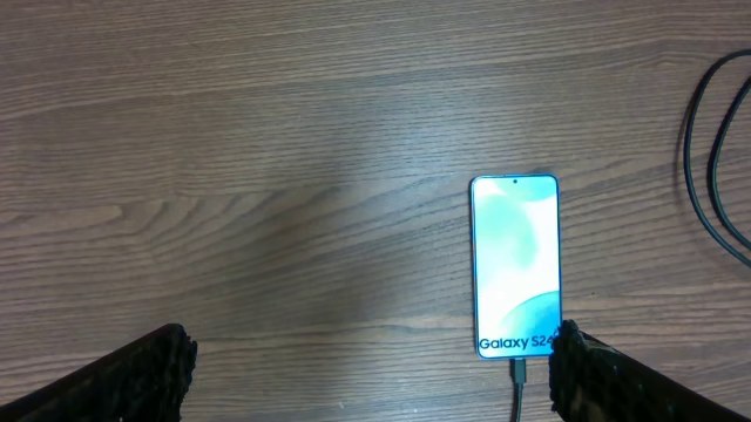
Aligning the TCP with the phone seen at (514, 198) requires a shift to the right.
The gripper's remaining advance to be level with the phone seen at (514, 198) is 22.6 centimeters.
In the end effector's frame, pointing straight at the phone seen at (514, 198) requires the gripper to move down.
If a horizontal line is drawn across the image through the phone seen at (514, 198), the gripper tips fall below it.
